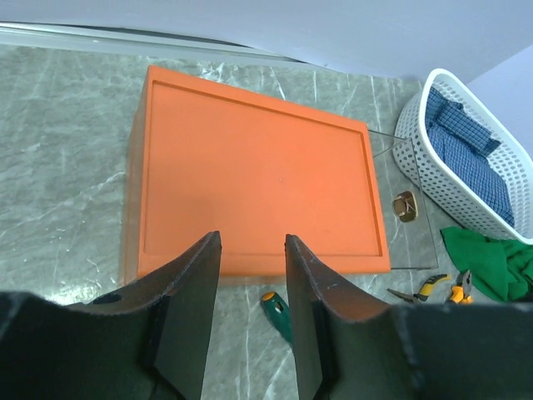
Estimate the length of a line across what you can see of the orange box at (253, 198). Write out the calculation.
Real span ~ 16.2 cm
Edge pixels: (250, 91), (256, 277)
Span in the image = sqrt((256 - 250)**2 + (277 - 91)**2) = 186 px
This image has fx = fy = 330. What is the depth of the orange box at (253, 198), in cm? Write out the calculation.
Distance from the camera = focal length * real span / span in the image = 330 * 16.2 / 186 = 28.7 cm
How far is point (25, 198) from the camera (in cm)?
31.4
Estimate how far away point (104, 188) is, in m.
0.35
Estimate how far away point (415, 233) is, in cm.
57.4
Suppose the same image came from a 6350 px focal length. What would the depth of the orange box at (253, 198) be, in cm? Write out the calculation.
Distance from the camera = focal length * real span / span in the image = 6350 * 16.2 / 186 = 553.1 cm
